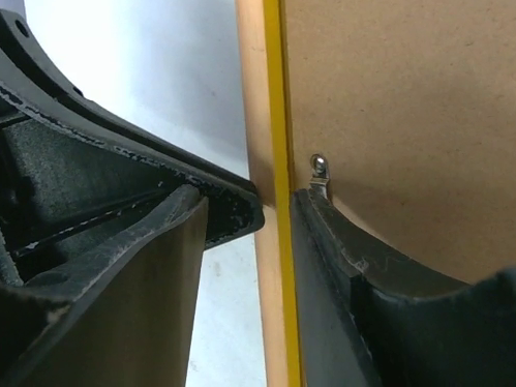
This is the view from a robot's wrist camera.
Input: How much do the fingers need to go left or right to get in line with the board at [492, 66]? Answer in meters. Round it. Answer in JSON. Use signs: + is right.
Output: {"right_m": 0.06}
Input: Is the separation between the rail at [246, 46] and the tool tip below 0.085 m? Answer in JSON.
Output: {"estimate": true}
